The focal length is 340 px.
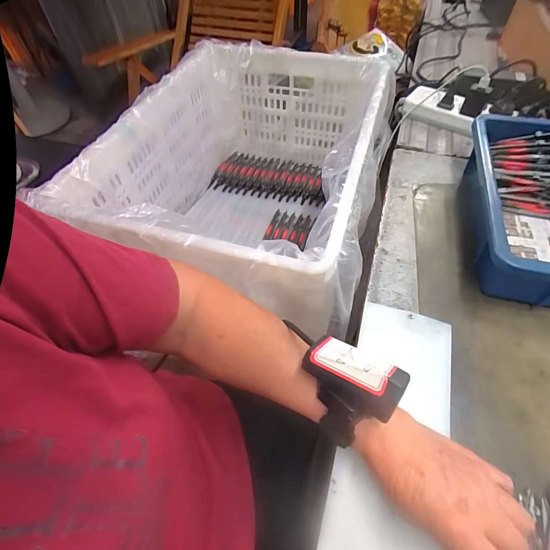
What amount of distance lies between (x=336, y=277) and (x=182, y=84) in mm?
464

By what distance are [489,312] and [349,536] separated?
0.899 feet

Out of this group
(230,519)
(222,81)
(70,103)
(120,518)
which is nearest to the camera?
(120,518)

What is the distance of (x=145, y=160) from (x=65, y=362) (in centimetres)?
41.7

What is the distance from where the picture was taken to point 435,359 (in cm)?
35.2

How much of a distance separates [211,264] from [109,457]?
18.7cm

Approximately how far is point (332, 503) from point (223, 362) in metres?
0.145

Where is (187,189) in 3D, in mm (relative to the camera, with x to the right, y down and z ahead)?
(-169, -166, 656)

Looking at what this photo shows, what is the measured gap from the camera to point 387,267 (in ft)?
1.394

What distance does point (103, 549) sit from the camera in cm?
18.2

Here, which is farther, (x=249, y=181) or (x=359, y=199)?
(x=249, y=181)

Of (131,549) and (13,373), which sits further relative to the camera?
(131,549)

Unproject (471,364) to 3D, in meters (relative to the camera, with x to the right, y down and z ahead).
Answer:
(0.203, 0.092, 0.349)

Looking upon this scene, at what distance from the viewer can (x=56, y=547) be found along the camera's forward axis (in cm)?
16.3

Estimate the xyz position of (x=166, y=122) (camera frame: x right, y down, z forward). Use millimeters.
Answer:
(-178, -252, 557)

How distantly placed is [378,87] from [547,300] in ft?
1.230

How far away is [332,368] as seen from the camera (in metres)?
0.238

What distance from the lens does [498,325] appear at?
37.4cm

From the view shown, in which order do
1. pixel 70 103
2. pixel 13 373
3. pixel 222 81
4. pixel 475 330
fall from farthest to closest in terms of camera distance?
pixel 70 103 → pixel 222 81 → pixel 475 330 → pixel 13 373

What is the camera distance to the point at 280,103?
2.221 feet

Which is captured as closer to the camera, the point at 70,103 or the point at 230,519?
the point at 230,519

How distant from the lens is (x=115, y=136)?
0.455 meters

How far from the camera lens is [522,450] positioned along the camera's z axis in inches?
11.79
